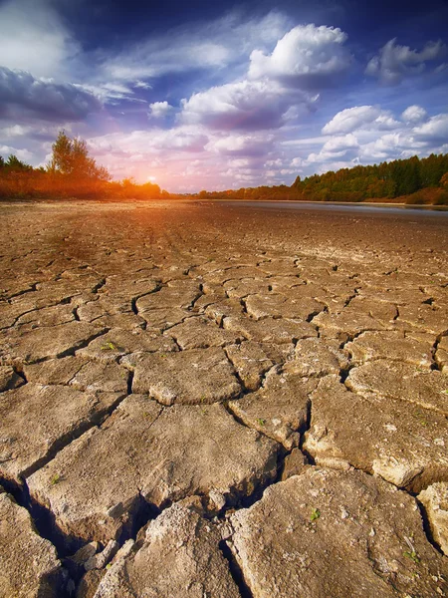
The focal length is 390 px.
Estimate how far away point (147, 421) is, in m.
0.78
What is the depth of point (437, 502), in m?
0.60
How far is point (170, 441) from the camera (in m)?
0.73
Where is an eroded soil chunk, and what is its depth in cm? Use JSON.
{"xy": [149, 466], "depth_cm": 66.7}
